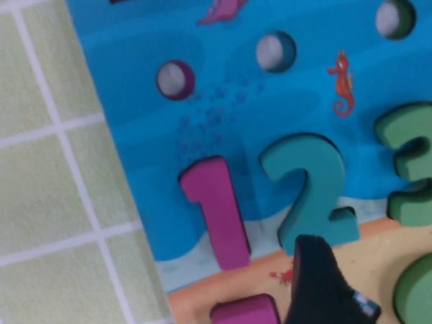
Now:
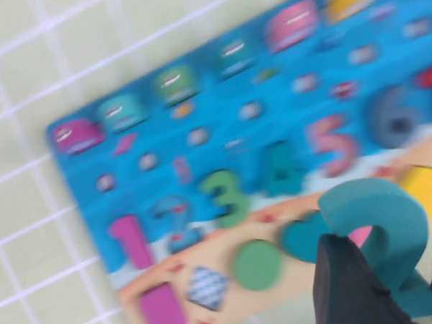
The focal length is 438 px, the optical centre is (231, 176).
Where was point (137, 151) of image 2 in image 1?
[254, 27]
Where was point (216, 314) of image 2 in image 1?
out of view
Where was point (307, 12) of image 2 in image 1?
out of view
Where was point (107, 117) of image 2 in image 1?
out of view
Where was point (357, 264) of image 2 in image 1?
on the gripper
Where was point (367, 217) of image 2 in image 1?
out of view
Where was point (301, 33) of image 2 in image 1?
out of view
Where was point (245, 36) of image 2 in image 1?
out of view
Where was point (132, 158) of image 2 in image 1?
[240, 40]
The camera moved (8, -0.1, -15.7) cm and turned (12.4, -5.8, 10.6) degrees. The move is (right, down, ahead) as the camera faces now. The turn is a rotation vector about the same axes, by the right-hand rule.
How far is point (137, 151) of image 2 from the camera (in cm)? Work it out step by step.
Match in image 1: (254, 27)
Lens distortion: small
With the camera's turn undone = (254, 27) rotated by (-12.4, 5.8, -10.6) degrees = (278, 120)
Shift in x = 278 - 137 = 141 px
Pixels from centre = 278 - 231 = 47 px
Depth = (focal length * move right - pixels from centre * move ahead) / shift = (438 * 8 - 47 * (-15.7)) / 141 = (3504 - (-737.9)) / 141 = 4241.9 / 141 = 30.1 cm
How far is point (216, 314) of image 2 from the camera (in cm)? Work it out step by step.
Match in image 1: out of view, so can't triangulate
Depth by eye ≈ 30.3 cm
